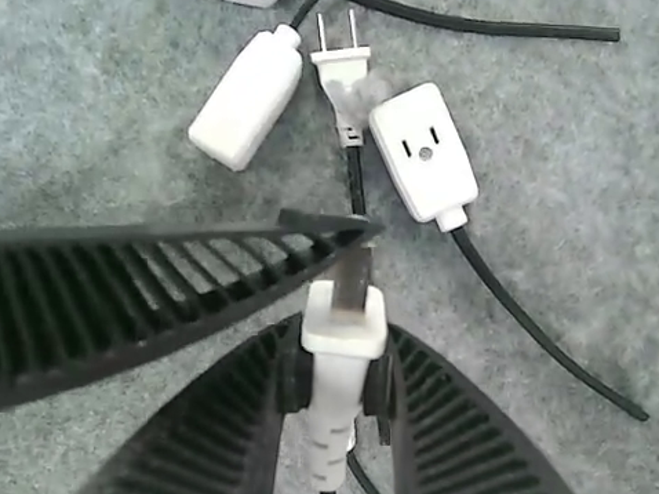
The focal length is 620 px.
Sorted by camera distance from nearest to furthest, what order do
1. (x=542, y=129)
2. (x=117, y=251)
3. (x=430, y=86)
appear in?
(x=117, y=251), (x=430, y=86), (x=542, y=129)

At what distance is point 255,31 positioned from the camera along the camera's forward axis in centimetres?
25.2

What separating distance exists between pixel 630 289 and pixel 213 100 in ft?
0.632

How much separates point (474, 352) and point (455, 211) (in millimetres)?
64

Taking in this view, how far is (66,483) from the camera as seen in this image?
10.37 inches

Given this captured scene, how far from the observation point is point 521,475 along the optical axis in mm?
84

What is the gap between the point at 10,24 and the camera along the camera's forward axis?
0.813 feet

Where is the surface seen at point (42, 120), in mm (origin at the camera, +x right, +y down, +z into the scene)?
(-111, -49, 251)

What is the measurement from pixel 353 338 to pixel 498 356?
16.8cm

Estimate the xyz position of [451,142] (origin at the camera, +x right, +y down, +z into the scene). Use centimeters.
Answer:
(4.8, -4.1, 23.9)

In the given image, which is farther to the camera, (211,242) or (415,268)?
(415,268)

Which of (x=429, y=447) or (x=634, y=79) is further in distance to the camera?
(x=634, y=79)

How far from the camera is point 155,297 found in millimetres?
88

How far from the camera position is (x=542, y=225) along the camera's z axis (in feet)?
0.860

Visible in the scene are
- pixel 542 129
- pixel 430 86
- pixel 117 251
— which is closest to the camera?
pixel 117 251

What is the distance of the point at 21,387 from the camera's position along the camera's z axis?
0.260 ft

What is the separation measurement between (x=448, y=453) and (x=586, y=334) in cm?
19.9

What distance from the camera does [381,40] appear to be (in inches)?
10.00

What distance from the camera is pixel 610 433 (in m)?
0.270

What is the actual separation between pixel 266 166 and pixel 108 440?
0.128m

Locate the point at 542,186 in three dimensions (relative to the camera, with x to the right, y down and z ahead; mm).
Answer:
(92, -26, 261)

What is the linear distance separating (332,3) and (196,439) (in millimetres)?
207

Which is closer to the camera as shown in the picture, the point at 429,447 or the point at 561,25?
the point at 429,447
